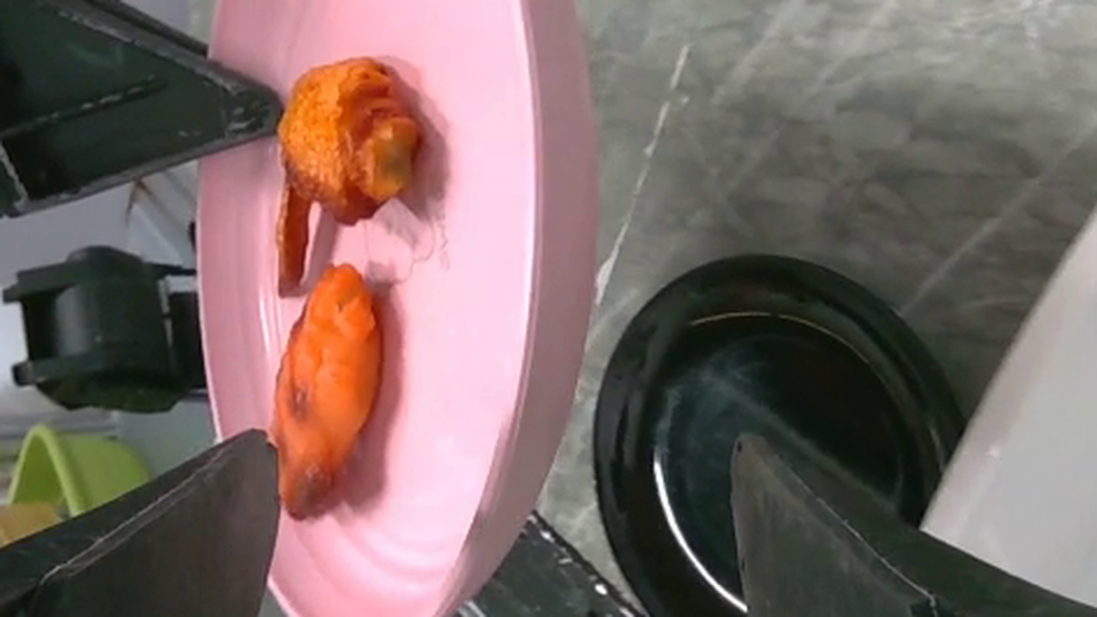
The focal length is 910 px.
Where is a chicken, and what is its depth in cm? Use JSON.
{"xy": [330, 360], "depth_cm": 22.0}
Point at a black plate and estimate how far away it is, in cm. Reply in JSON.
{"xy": [743, 337], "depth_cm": 31.9}
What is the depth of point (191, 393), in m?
0.544
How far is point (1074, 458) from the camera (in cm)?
20.7
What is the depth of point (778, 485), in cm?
11.8
